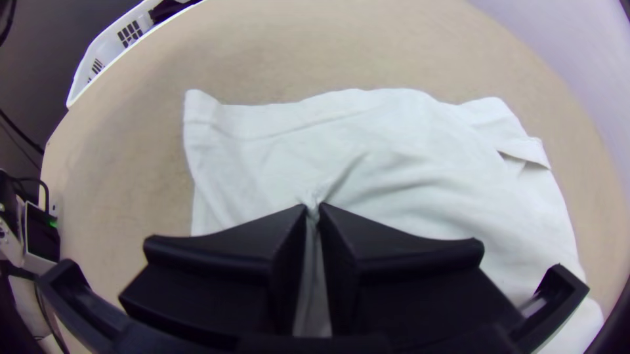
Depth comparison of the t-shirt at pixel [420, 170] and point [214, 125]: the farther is point [214, 125].
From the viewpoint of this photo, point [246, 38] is 8.1 inches away.
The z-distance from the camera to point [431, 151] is 4.7 inches.
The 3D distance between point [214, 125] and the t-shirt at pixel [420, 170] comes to 5.1 inches.
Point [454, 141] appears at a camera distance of 4.6 inches.
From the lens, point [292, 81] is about 6.6 inches away.
